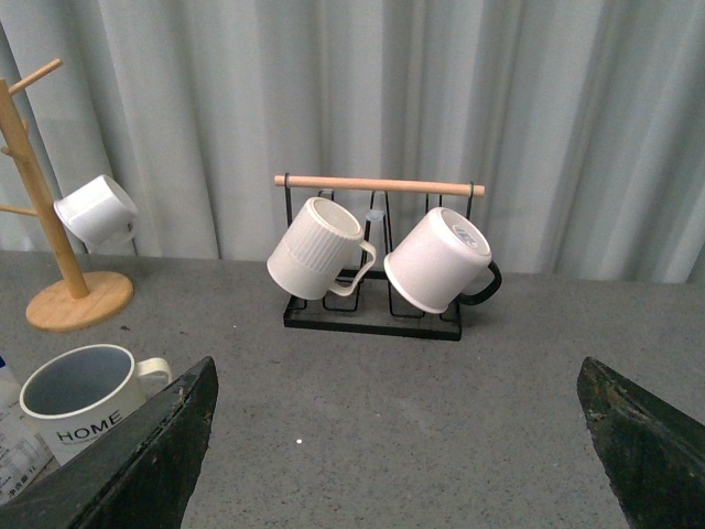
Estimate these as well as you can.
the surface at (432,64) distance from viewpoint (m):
0.58
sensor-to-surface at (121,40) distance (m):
0.53
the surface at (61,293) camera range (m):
0.61
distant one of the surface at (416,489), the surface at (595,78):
surface at (595,78)
